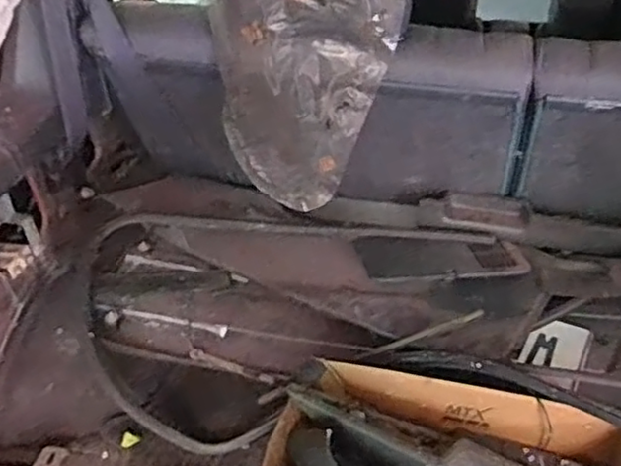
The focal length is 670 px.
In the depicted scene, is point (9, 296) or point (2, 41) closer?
point (2, 41)

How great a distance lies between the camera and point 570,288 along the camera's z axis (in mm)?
969

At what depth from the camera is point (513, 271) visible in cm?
100.7

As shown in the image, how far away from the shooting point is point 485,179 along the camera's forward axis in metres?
1.07

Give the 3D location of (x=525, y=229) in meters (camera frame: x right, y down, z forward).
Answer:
(0.358, -0.006, 1.068)

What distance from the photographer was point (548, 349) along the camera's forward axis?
36.48 inches

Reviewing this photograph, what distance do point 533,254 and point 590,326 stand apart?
0.547ft

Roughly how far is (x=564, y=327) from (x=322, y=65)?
20.35 inches

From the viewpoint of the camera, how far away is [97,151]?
49.17 inches

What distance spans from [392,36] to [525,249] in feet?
1.40

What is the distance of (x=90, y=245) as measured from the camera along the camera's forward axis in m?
1.12

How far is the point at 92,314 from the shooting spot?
3.369ft

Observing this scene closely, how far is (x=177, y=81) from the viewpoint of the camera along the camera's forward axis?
1.03 meters

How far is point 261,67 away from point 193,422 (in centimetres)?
49.9

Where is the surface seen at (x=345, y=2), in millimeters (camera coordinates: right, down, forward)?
(48, -284, 847)

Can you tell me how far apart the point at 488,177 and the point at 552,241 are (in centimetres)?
14.9

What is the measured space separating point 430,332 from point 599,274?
281 millimetres

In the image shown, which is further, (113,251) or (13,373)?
(113,251)

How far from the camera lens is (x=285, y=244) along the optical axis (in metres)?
1.10

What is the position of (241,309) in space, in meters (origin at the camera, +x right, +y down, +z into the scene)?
(-0.099, 0.119, 1.053)
